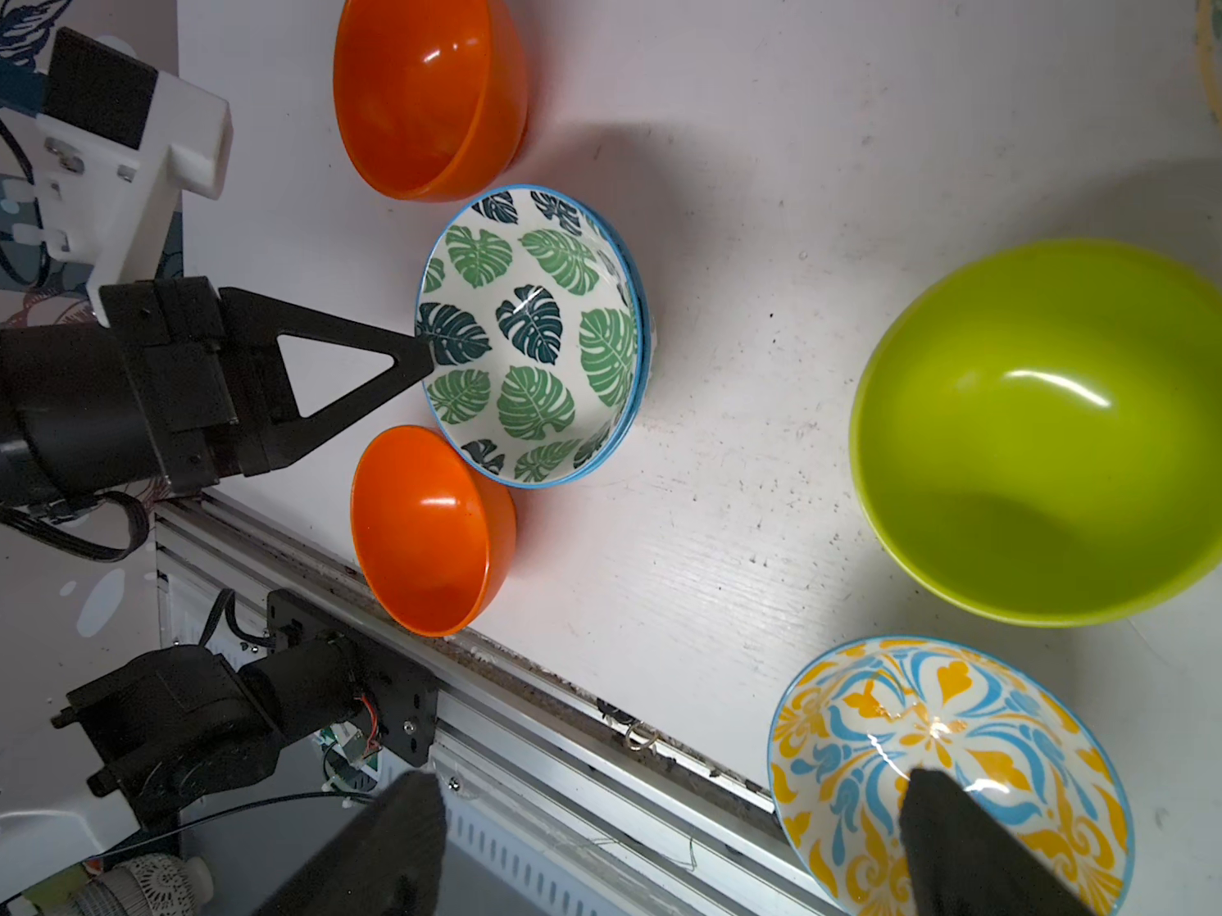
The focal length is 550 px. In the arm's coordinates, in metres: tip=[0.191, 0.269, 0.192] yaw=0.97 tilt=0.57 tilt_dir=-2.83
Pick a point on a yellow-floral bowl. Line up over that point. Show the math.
Yellow-floral bowl: at (896, 705)
Where the gripper would land: (852, 558)
Offset right in the picture ≈ 0.023 m
Offset up in the picture ≈ -0.060 m
Picture right, in the arm's axes = (cos(yaw), sin(yaw)) = (cos(0.97), sin(0.97)) = (0.565, 0.825)
Picture up, in the arm's axes = (-sin(yaw), cos(yaw)) = (-0.825, 0.565)
Move = offset right × picture right + offset up × picture up = 0.023 × (0.565, 0.825) + (-0.060) × (-0.825, 0.565) = (0.062, -0.015) m
New position = tip + move = (0.191, 0.269) + (0.062, -0.015) = (0.253, 0.254) m
Distance to move = √(0.062² + (-0.015)²) = 0.064 m
Lined up already (within 0.02 m)? 0.064 ≥ 0.02, so no
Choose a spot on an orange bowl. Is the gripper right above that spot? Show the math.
Orange bowl: at (432, 514)
Where the gripper would land: (852, 558)
Offset right in the picture ≈ -0.243 m
Offset up in the picture ≈ 0.002 m
Picture right, in the arm's axes = (cos(yaw), sin(yaw)) = (cos(0.97), sin(0.97)) = (0.565, 0.825)
Picture up, in the arm's axes = (-sin(yaw), cos(yaw)) = (-0.825, 0.565)
Move = offset right × picture right + offset up × picture up = -0.243 × (0.565, 0.825) + 0.002 × (-0.825, 0.565) = (-0.139, -0.199) m
New position = tip + move = (0.191, 0.269) + (-0.139, -0.199) = (0.052, 0.070) m
Distance to move = √((-0.139)² + (-0.199)²) = 0.243 m
Lined up (within 0.02 m)? 0.243 ≥ 0.02, so no
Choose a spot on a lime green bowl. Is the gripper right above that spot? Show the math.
Lime green bowl: at (1065, 428)
Where the gripper would land: (852, 558)
Offset right in the picture ≈ 0.075 m
Offset up in the picture ≈ 0.057 m
Picture right, in the arm's axes = (cos(yaw), sin(yaw)) = (cos(0.97), sin(0.97)) = (0.565, 0.825)
Picture up, in the arm's axes = (-sin(yaw), cos(yaw)) = (-0.825, 0.565)
Move = offset right × picture right + offset up × picture up = 0.075 × (0.565, 0.825) + 0.057 × (-0.825, 0.565) = (-0.005, 0.094) m
New position = tip + move = (0.191, 0.269) + (-0.005, 0.094) = (0.186, 0.363) m
Distance to move = √((-0.005)² + 0.094²) = 0.094 m
Lined up (within 0.02 m)? 0.094 ≥ 0.02, so no
